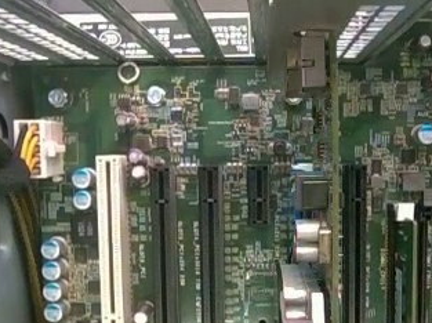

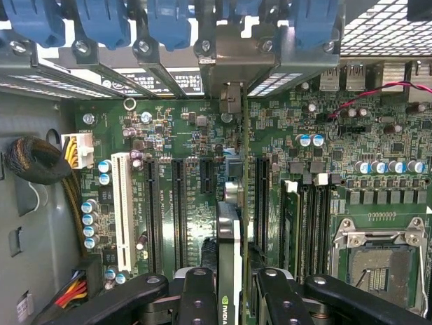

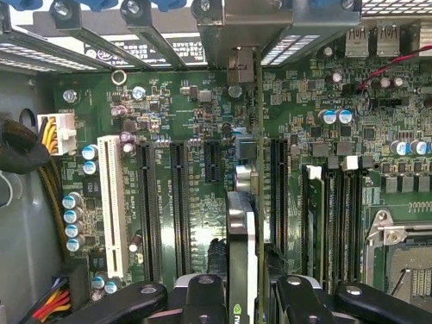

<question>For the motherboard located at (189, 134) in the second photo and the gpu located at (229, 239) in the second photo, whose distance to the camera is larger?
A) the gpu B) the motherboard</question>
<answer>B</answer>
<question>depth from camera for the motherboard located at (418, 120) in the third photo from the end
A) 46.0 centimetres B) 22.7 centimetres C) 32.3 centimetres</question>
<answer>B</answer>
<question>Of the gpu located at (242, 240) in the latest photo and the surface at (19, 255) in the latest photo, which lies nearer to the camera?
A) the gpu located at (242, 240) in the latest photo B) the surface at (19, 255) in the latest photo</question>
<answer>A</answer>
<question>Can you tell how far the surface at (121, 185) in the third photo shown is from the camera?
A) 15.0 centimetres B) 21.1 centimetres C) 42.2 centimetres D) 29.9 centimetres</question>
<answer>B</answer>
